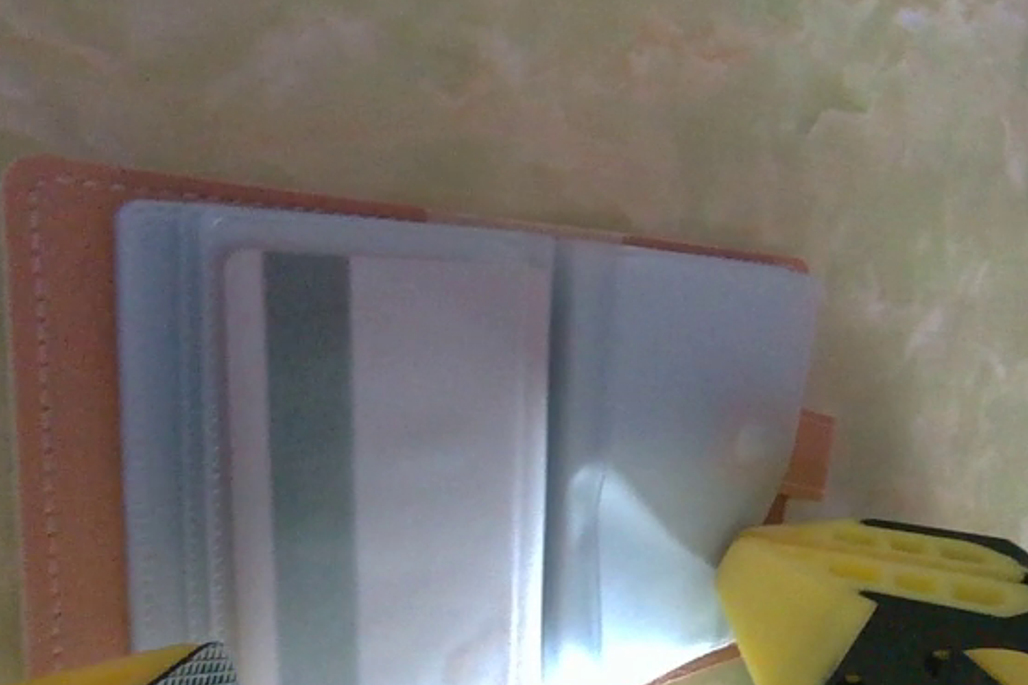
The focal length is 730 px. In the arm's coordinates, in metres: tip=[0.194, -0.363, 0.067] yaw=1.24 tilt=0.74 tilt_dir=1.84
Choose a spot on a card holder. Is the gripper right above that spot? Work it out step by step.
Card holder: pixel (61, 451)
Spot straight below the gripper: (446, 557)
Offset right in the picture ~ -0.054 m
Offset up in the picture ~ 0.023 m
Picture right, in the arm's axes = (cos(yaw), sin(yaw)) = (cos(1.24), sin(1.24)) = (0.325, 0.946)
Picture up, in the arm's axes = (-sin(yaw), cos(yaw)) = (-0.946, 0.325)
Move = offset right * picture right + offset up * picture up = -0.054 * (0.325, 0.946) + 0.023 * (-0.946, 0.325) = (-0.039, -0.044) m
New position = tip + move = (0.194, -0.363) + (-0.039, -0.044) = (0.155, -0.407) m
Distance to move = sqrt((-0.039)**2 + (-0.044)**2) = 0.059 m
Lined up (within 0.02 m)? 0.059 >= 0.02, so no
